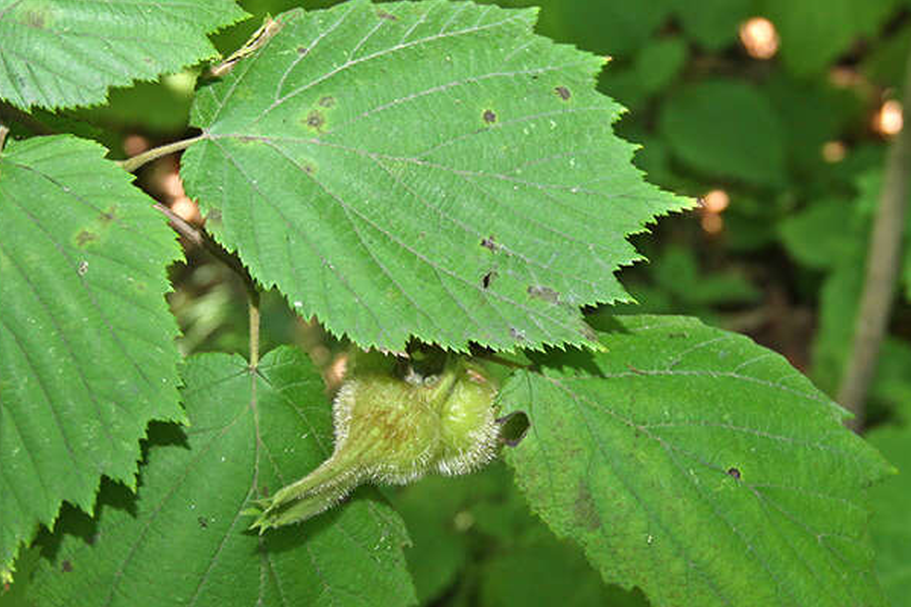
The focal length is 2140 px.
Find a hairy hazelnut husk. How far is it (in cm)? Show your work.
Position in the image: (394, 440)
Edge pixels: (250, 510), (496, 390)
Size in the image = √((496 − 250)² + (510 − 390)²) = 274 px
True size ≈ 4.3 cm
Depth = focal length × true size / size in the image = 2140 × 4.3 / 274 = 33.6 cm
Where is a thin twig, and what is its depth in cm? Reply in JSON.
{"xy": [905, 157], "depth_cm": 59.6}
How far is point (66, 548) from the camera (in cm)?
34.0
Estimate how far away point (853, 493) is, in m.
0.34
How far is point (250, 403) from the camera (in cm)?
34.3
